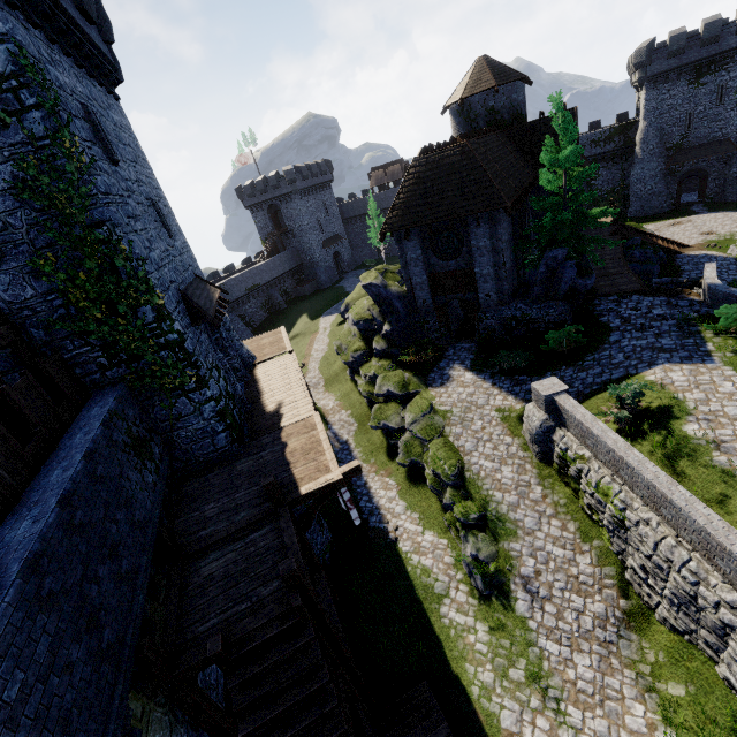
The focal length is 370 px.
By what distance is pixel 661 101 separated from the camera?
39.8m

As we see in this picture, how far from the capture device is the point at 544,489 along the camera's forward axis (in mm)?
14172

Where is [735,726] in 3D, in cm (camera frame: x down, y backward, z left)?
(771, -795, -791)

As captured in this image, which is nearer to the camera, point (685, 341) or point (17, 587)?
point (17, 587)

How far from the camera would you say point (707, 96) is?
3812cm

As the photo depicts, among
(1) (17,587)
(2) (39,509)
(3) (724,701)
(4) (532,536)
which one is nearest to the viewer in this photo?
(1) (17,587)

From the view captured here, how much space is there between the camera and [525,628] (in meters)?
11.3

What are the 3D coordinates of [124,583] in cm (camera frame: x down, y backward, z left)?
(425, -729, 482)

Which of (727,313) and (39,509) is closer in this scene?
(39,509)

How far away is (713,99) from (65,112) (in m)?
56.1

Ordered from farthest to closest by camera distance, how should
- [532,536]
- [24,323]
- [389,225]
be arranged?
1. [389,225]
2. [532,536]
3. [24,323]

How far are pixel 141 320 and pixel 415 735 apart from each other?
44.5ft

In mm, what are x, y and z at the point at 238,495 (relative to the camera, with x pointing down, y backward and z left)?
(3955, -11453, 4026)

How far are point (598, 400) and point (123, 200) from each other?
59.3 feet

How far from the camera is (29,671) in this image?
470 centimetres

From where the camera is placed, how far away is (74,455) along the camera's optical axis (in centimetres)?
796

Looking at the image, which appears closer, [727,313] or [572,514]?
[572,514]

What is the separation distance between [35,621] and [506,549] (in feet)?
41.7

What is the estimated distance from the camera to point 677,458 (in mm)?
10750

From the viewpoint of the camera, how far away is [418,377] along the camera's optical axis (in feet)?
69.6

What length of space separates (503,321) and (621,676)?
1545cm

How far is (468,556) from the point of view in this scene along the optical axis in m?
13.3

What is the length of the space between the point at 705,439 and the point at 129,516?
1545cm
